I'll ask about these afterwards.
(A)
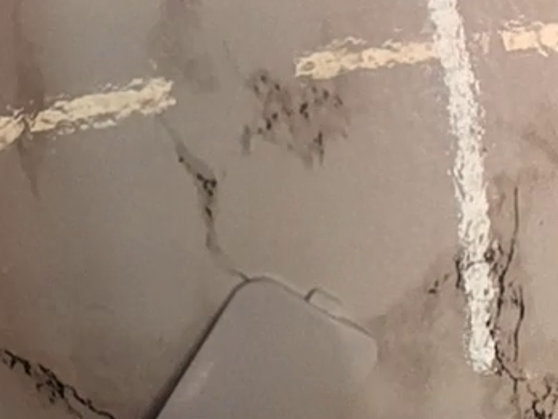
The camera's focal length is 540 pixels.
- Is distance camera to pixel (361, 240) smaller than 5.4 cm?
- Nope.
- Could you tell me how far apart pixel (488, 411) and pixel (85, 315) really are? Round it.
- 8 cm.
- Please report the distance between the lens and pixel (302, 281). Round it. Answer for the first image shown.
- 9 cm.
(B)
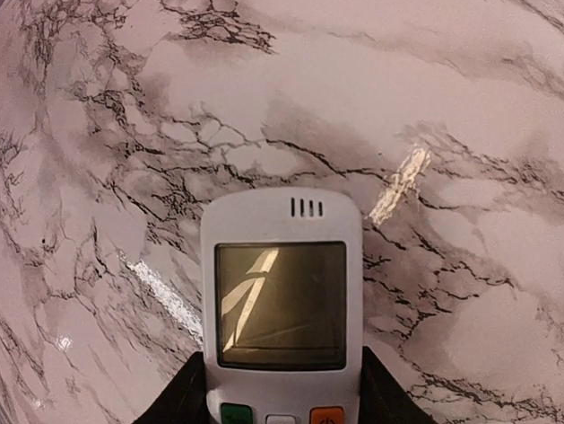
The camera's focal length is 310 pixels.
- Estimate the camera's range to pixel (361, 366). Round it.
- 8 cm.
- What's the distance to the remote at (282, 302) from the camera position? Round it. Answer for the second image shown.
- 8 cm.
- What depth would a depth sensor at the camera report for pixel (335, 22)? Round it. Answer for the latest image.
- 13 cm.
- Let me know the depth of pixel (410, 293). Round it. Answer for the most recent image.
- 11 cm.
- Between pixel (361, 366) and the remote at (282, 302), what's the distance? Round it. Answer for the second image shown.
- 3 cm.
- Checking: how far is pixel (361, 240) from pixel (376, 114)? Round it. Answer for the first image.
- 2 cm.
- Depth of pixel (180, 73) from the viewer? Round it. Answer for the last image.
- 15 cm.
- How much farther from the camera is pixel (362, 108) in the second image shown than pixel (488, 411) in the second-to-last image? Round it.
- 3 cm.
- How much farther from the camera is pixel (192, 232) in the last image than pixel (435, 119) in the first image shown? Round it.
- 5 cm.
